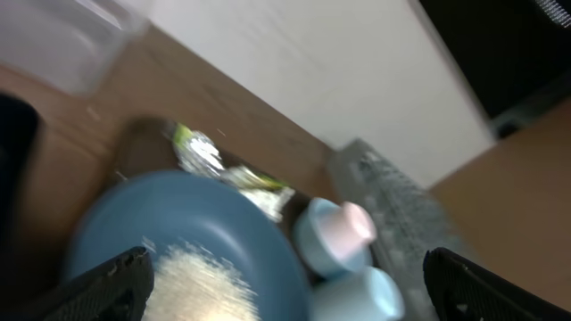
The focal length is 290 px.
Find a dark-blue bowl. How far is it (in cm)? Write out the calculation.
Pixel: (173, 208)
Opposite edges: (85, 217), (298, 261)
Size in pixels = √((298 - 85)² + (261 - 217)²) = 217 px
True size ≈ 19.0 cm
Distance = focal length · true size / size in pixels = 290 · 19.0 / 217 = 25.4 cm
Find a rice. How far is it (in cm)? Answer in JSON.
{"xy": [202, 292], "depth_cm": 25.1}
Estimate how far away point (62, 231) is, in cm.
20.6
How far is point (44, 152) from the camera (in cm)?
23.0
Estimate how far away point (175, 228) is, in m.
0.270
